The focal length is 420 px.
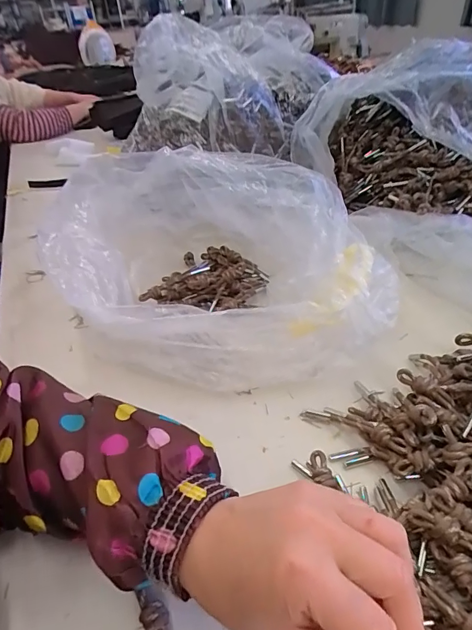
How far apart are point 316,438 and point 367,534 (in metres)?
0.173

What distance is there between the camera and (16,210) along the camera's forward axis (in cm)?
88.7

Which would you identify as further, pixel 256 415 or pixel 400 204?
pixel 400 204

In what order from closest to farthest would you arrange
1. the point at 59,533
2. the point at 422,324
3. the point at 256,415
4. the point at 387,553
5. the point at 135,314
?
the point at 387,553
the point at 59,533
the point at 256,415
the point at 135,314
the point at 422,324

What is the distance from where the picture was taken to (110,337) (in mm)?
445

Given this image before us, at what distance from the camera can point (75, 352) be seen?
18.87 inches

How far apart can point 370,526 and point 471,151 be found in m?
0.418

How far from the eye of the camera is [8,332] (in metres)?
0.525

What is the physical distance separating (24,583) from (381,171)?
663 millimetres

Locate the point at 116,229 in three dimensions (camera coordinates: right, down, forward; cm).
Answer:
(-16.5, -11.7, 57.6)

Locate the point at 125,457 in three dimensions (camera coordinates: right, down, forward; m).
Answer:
(-0.068, 0.087, 0.257)

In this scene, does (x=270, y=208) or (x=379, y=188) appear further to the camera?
(x=379, y=188)

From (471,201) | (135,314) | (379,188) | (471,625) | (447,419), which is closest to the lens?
(471,625)

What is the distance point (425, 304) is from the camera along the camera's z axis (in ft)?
1.636

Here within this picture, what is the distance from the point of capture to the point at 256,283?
54.7 cm

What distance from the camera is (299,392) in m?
0.403

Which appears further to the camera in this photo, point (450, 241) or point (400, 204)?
point (400, 204)

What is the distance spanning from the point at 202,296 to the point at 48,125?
1296 mm

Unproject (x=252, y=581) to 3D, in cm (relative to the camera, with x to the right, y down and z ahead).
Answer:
(0.7, 11.8, 18.6)

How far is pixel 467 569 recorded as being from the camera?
25.0 cm

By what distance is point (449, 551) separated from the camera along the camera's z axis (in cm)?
26.6

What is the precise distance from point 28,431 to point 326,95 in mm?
449

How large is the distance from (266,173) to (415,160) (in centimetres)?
26.7
